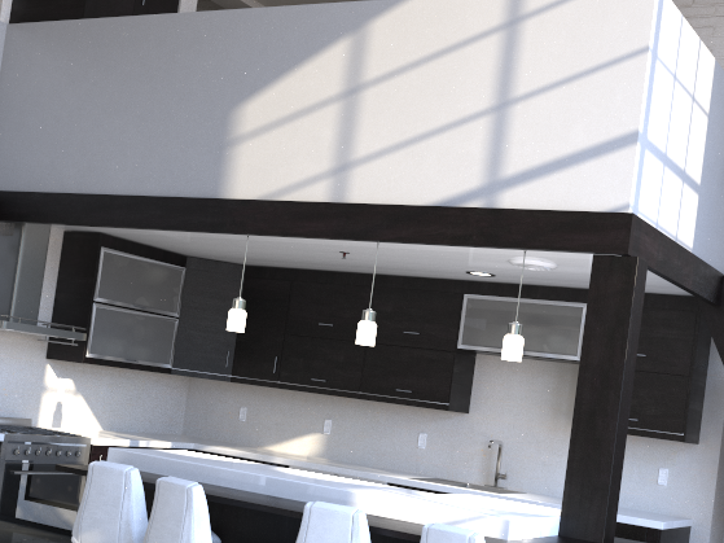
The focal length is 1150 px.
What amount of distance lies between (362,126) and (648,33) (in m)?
1.57

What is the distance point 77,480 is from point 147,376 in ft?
5.34

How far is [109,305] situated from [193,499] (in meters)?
3.60

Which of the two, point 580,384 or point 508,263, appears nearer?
point 580,384

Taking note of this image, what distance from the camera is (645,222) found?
546 centimetres

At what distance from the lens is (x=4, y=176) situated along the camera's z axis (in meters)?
7.52

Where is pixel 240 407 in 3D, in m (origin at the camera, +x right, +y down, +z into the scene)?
(-0.97, 1.09, 9.16)

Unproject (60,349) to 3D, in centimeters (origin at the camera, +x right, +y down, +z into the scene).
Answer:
(-210, 55, 807)

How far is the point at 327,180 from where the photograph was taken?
623 centimetres

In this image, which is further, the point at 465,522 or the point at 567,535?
the point at 567,535

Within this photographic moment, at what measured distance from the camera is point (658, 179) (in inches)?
223

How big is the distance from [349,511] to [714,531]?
359cm

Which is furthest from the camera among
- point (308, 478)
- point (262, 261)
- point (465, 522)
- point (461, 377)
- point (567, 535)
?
point (262, 261)

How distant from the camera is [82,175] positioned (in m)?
7.17

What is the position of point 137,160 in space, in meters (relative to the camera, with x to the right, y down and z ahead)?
(-1.33, -0.66, 6.95)

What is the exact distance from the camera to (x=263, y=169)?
646 cm

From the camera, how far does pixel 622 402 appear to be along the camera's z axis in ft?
17.1

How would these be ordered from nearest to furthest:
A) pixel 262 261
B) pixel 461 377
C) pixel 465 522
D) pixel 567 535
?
pixel 465 522
pixel 567 535
pixel 461 377
pixel 262 261

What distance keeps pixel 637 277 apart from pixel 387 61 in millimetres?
1825

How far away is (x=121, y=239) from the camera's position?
27.0 feet

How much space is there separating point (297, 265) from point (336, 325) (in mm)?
529

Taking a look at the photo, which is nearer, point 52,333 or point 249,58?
point 249,58

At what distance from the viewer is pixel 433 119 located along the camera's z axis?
595 centimetres
